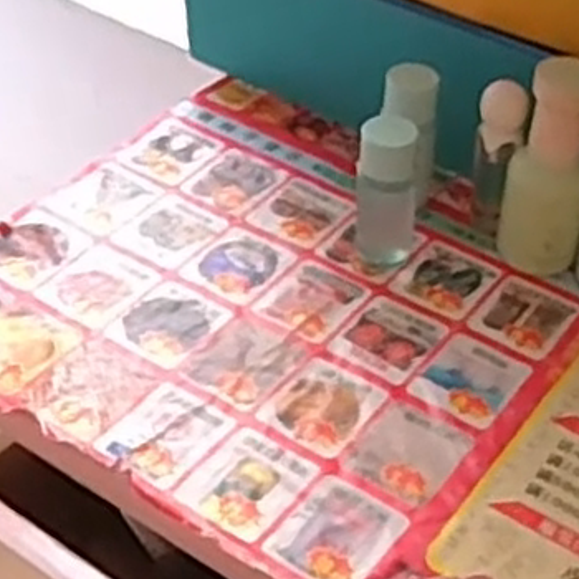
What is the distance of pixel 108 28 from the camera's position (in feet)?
3.835

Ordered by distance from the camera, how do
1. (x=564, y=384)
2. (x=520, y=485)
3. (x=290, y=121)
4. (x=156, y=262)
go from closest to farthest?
(x=520, y=485)
(x=564, y=384)
(x=156, y=262)
(x=290, y=121)

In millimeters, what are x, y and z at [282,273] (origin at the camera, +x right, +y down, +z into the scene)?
(-3, -8, 562)

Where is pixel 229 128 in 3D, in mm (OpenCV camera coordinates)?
(-35, -95, 659)

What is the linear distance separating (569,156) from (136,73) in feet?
2.365

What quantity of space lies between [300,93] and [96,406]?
27.1 centimetres

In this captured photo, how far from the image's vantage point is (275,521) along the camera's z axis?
0.444 m

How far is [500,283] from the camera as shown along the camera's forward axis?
21.88 inches

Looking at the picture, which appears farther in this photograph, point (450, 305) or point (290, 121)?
point (290, 121)

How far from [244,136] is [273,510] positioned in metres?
0.275

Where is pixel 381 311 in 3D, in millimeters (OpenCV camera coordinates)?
(46, 11, 540)

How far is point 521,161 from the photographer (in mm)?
538

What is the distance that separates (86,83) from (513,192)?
0.785 metres

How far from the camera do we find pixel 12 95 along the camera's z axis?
4.399ft

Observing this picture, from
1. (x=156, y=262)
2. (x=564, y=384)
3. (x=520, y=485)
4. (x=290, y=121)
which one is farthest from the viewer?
(x=290, y=121)

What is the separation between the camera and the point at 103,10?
3.810 ft

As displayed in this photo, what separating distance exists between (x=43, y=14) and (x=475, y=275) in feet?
2.643

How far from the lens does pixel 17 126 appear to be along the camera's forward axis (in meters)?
1.364

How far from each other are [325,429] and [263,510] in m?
0.052

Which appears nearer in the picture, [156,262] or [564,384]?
[564,384]

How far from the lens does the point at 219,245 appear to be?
57.8cm

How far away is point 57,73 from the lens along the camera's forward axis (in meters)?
1.261
